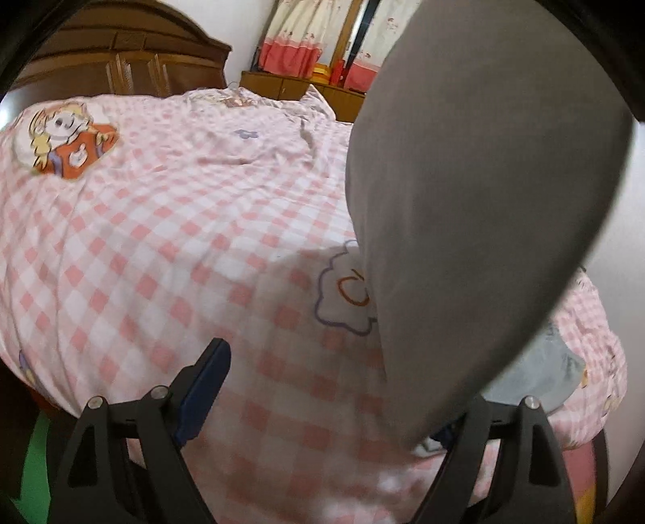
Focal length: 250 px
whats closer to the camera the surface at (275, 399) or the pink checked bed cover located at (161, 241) The surface at (275, 399).
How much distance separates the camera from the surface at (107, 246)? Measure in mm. 157 millimeters.
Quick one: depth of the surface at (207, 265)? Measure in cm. 17.8 centimeters.
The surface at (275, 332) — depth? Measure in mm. 162 millimeters.
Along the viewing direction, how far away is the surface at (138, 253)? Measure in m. 0.163 meters.
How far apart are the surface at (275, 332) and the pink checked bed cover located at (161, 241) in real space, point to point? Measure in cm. 12.1 centimeters.
